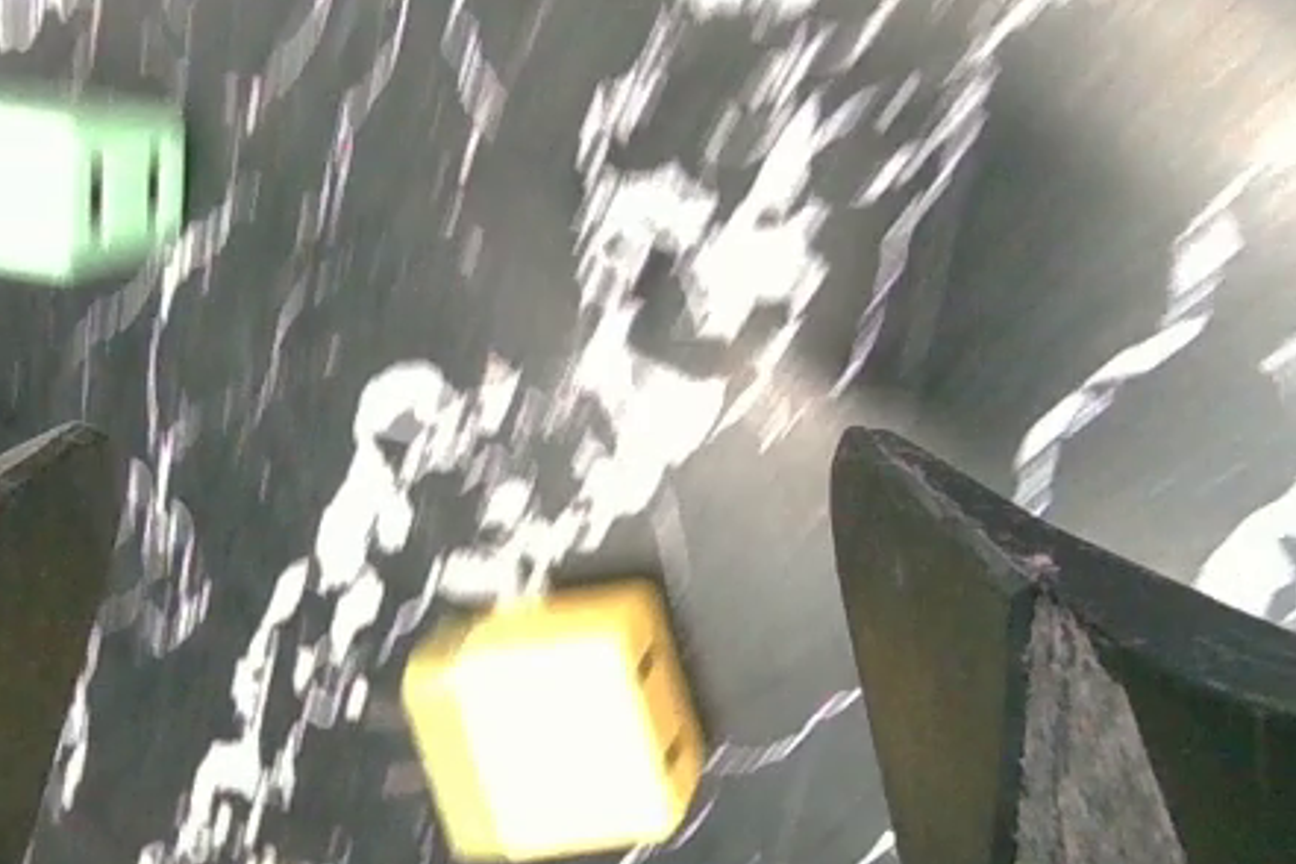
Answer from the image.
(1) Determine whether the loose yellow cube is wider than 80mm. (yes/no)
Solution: No
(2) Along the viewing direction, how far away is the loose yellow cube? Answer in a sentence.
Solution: Measured from the camera, the loose yellow cube is 228mm away.
